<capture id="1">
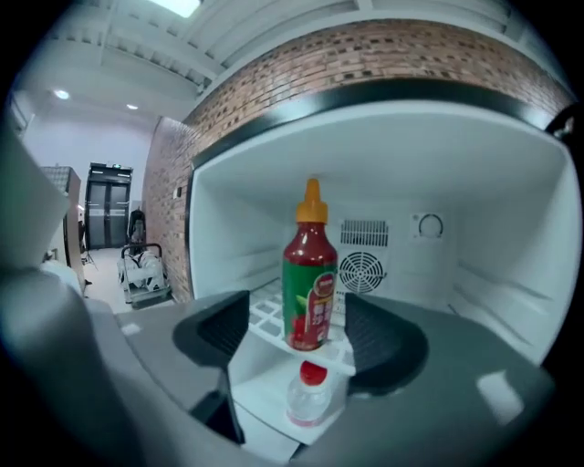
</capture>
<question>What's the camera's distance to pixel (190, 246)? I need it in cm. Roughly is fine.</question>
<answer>approx. 15 centimeters</answer>
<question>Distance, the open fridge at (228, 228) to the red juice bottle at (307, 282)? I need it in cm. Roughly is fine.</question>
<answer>approx. 14 centimeters</answer>
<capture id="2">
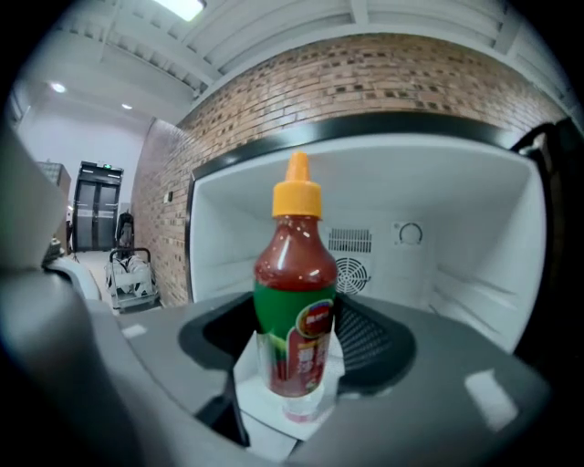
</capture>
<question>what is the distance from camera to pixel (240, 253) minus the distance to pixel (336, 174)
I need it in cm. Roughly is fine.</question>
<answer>approx. 12 centimeters</answer>
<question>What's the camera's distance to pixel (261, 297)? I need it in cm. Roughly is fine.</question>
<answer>approx. 7 centimeters</answer>
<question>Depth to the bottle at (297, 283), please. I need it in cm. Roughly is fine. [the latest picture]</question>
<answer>approx. 7 centimeters</answer>
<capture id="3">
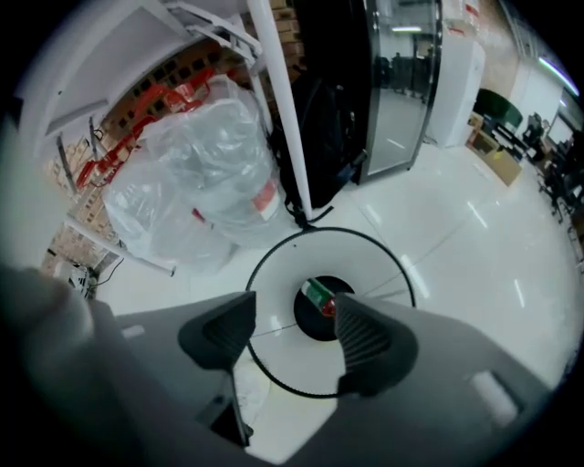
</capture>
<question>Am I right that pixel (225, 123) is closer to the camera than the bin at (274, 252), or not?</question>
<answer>yes</answer>
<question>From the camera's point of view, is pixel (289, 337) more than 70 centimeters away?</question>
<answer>no</answer>
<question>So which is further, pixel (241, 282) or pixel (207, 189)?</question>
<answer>pixel (241, 282)</answer>
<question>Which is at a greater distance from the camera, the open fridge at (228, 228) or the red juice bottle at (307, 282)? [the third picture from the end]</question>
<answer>the open fridge</answer>
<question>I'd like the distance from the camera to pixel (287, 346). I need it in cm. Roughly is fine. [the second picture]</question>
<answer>approx. 7 centimeters</answer>
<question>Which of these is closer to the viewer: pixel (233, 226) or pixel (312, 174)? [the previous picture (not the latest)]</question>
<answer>pixel (312, 174)</answer>
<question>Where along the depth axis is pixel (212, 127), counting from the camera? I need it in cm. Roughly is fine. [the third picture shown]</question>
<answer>approx. 17 centimeters</answer>
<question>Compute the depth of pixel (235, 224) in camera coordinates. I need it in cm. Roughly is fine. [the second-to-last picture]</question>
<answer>approx. 22 centimeters</answer>
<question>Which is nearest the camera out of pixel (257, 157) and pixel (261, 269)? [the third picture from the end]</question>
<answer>pixel (257, 157)</answer>
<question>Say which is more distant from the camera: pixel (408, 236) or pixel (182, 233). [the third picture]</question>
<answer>pixel (408, 236)</answer>
